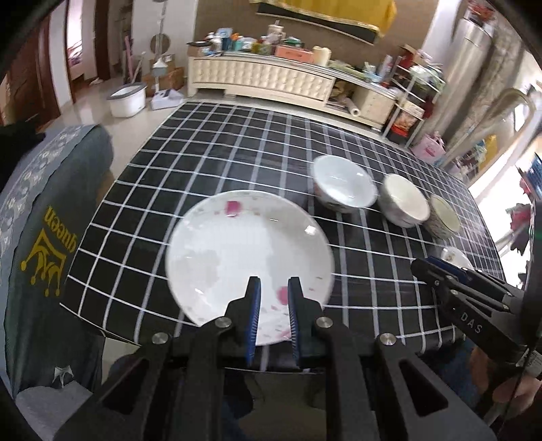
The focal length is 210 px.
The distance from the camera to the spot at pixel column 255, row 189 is 325 millimetres.
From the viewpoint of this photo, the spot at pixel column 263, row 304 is 214 millimetres away.
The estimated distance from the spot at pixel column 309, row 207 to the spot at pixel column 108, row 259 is 309 millimetres.
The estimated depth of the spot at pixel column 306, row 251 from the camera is 247 millimetres.
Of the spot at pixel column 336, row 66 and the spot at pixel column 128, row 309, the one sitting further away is the spot at pixel column 336, row 66.
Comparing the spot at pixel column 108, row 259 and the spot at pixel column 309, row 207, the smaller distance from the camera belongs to the spot at pixel column 108, row 259.
